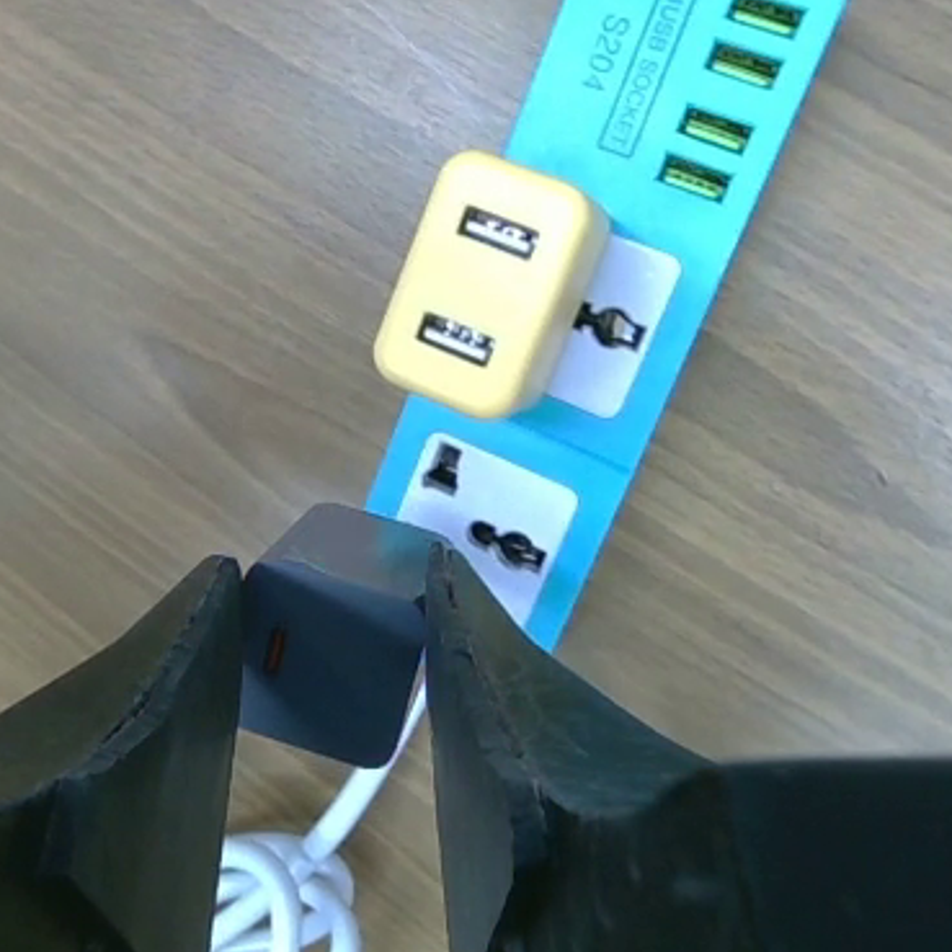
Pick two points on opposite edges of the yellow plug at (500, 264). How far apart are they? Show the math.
True span ≈ 3.9 cm
Edges: (446, 403), (536, 172)
Apparent span = sqrt((536 - 446)^2 + (403 - 172)^2) = 248 px
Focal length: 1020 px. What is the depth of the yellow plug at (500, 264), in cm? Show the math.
Distance = focal length * true span / apparent span = 1020 * 3.9 / 248 = 16.0 cm
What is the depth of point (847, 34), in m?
0.21
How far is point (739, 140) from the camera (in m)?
0.19
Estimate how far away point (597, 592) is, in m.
0.24
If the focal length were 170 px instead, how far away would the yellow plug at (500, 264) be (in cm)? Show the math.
Distance = focal length * true span / apparent span = 170 * 3.9 / 248 = 2.7 cm
